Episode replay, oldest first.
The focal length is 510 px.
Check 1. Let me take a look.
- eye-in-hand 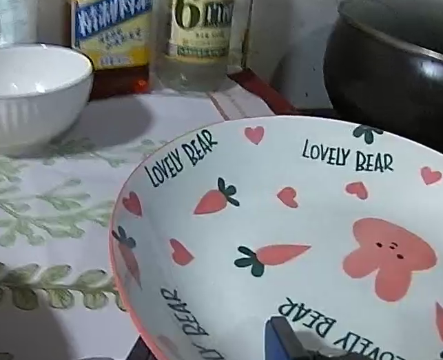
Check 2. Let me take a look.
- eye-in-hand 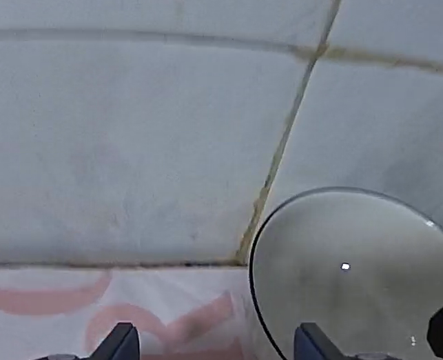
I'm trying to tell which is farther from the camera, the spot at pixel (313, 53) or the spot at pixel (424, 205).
spot at pixel (424, 205)
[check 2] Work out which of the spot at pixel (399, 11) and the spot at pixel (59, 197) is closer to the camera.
spot at pixel (399, 11)
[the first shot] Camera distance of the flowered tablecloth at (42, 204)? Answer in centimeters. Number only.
31.2
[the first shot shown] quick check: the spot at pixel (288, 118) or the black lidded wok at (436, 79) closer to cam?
spot at pixel (288, 118)
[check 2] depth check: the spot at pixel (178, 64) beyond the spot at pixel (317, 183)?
No.
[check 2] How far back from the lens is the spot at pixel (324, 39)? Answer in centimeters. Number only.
18.6
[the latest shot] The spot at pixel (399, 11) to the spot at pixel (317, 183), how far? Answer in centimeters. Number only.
9.4
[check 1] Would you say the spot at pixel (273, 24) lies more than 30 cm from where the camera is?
Yes.
